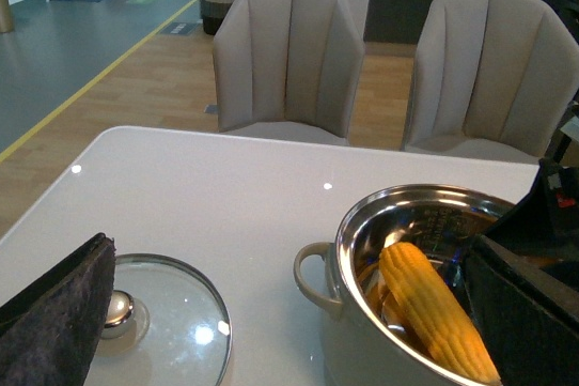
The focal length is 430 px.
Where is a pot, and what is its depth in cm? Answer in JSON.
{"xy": [377, 366], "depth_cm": 33.0}
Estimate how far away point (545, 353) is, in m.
0.076
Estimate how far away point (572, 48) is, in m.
1.176
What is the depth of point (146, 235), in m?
0.613
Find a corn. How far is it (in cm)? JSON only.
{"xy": [443, 327], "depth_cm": 34.3}
